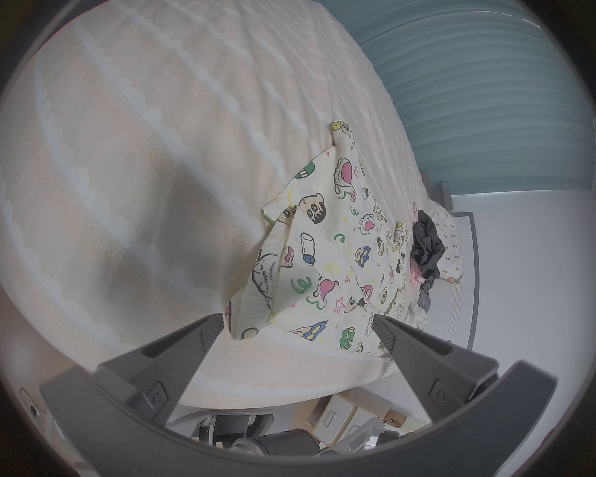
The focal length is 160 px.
> Work out how far the spot at pixel (342, 307) is from the camera's viewpoint. No need to be exact.
219 mm
> What is the depth value of the spot at pixel (313, 343)? No need to be exact.
208 mm
> Tell me the distance from the camera to the spot at pixel (246, 116). No need to be exact.
148 mm
> what is distance of the spot at pixel (169, 303) to the camera
No need to be exact.
102 mm
> Is the spot at pixel (312, 327) nearer the camera than the spot at pixel (227, 364), or is it the reverse?
The spot at pixel (227, 364)
> I'd like the distance from the camera to the spot at pixel (286, 197). No need to be exact.
181 mm
> In the actual world, the spot at pixel (313, 343) is how far from the spot at pixel (169, 303)? No need to be exact.
192 mm
> How far does the spot at pixel (312, 327) sit from the spot at pixel (227, 364)? No need to be exact.
103 mm
